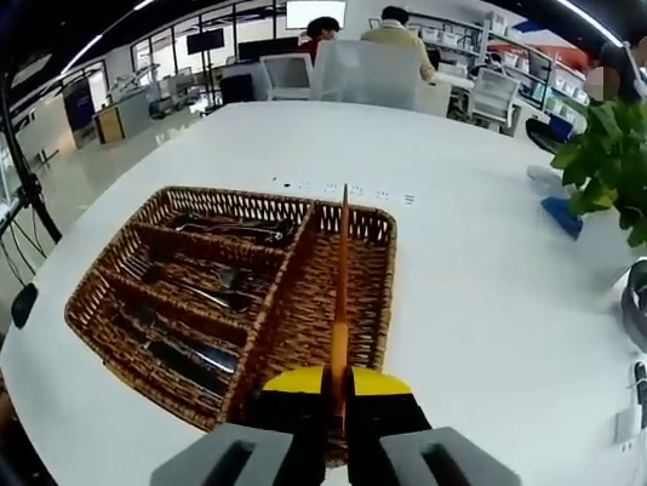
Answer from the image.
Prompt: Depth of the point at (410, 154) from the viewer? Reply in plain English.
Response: In this image, the depth of the point at (410, 154) is roughly 51.0 centimeters.

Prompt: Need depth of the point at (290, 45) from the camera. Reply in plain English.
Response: The estimated depth of the point at (290, 45) from the camera is 347.8 centimeters.

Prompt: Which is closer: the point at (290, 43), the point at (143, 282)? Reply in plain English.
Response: Between the point at (290, 43) and the point at (143, 282), the one closer to the camera is the point at (143, 282).

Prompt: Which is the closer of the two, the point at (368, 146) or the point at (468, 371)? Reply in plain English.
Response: Of the point at (468, 371) and the point at (368, 146), the one nearer the lens is the point at (468, 371).

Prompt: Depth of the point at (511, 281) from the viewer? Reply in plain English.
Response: From the viewpoint of this photo, the point at (511, 281) is 27.5 centimeters away.

